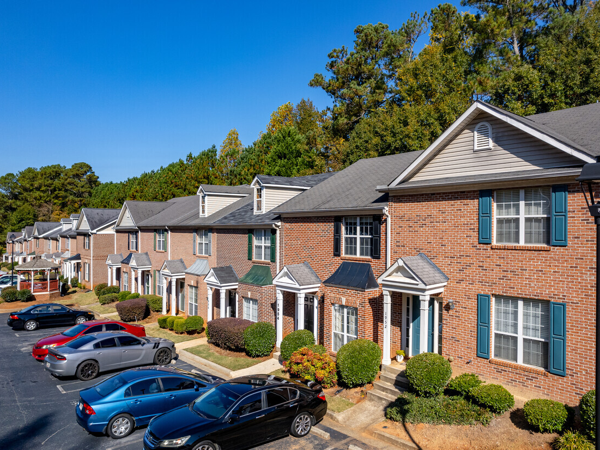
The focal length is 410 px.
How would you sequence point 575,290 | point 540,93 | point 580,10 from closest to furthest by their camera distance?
point 575,290 → point 540,93 → point 580,10

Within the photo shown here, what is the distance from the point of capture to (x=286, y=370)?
16184 mm

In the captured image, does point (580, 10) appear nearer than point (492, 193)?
No

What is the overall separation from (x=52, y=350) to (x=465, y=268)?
1560 centimetres

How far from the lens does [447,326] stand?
13.6 metres

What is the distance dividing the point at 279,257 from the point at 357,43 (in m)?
39.2

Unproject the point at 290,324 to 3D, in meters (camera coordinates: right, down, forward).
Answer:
(-0.45, 4.70, 19.45)

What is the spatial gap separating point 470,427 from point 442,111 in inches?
1056

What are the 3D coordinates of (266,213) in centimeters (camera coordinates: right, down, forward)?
(-184, -62, 2265)

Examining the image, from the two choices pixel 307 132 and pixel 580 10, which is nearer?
pixel 580 10

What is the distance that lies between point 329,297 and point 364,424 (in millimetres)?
5627

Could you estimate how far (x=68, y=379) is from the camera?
54.5 feet

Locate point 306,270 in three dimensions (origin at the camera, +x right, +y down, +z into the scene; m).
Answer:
(0.30, 2.02, 18.27)

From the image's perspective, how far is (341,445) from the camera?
425 inches

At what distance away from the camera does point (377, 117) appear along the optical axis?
41689 mm

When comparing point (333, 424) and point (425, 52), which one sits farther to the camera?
point (425, 52)

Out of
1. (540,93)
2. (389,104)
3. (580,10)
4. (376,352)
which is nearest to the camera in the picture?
(376,352)

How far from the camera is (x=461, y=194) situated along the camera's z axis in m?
13.3

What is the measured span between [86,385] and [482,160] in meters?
16.2

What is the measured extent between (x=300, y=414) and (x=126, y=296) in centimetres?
2600

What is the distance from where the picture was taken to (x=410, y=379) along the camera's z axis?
40.5 ft

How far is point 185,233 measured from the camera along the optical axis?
29199 mm

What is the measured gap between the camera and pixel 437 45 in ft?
139
